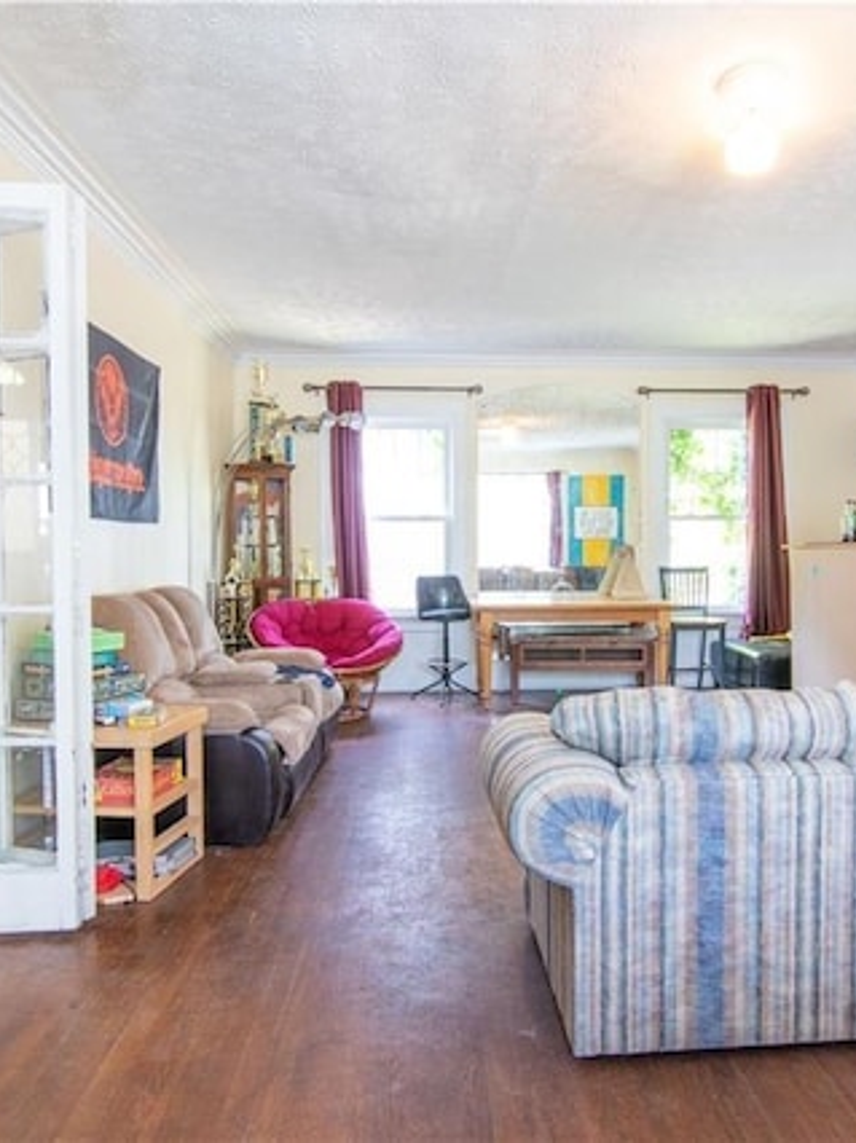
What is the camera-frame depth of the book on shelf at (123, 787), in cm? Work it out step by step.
Opposite edges: (94, 779), (184, 779)
Real size across the view ≈ 30.0 cm
Apparent size = 184 - 94 = 90 px
Focal length ≈ 880 px
Depth = focal length * real size / apparent size = 880 * 30.0 / 90 = 293.3 cm
